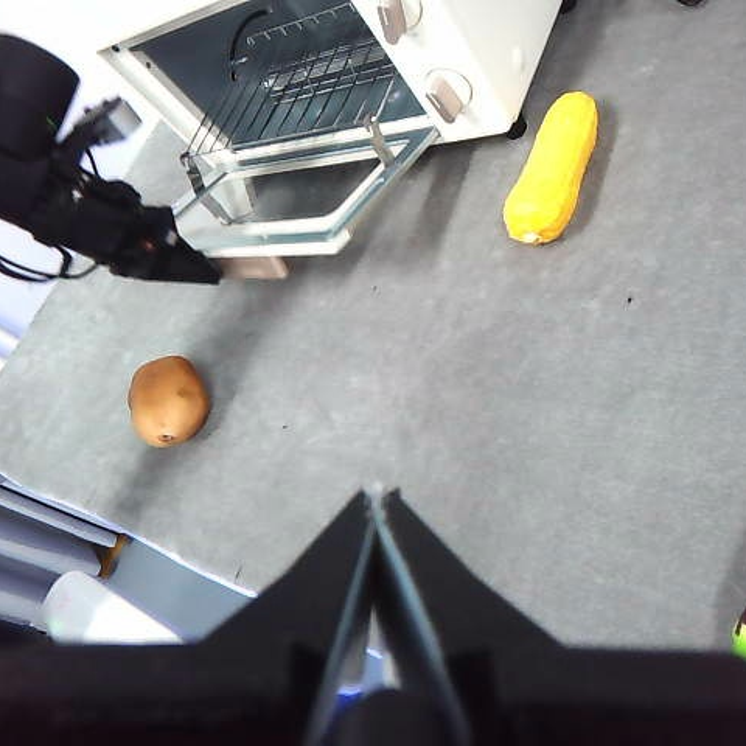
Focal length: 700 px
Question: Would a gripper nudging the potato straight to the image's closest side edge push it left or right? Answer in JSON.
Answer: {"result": "left"}

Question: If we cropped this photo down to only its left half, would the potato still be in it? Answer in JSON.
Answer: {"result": "yes"}

